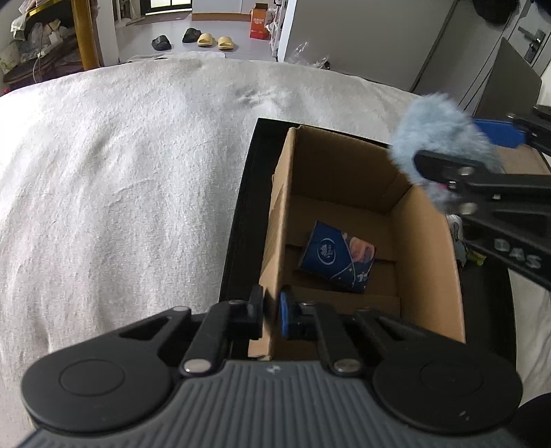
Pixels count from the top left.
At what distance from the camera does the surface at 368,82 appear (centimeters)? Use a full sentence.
Looking through the camera, the surface at 368,82 is about 51.1 cm away.
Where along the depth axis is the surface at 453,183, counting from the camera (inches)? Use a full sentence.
The camera is separated from the surface at 453,183 by 3.7 in.
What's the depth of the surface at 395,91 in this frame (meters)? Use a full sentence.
In this image, the depth of the surface at 395,91 is roughly 0.514 m.
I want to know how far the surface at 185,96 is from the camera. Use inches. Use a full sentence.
Measured from the camera, the surface at 185,96 is 15.2 in away.
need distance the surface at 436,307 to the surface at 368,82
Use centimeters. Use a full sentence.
The vector from the surface at 436,307 to the surface at 368,82 has a length of 54.4 cm.
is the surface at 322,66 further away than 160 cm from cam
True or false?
false
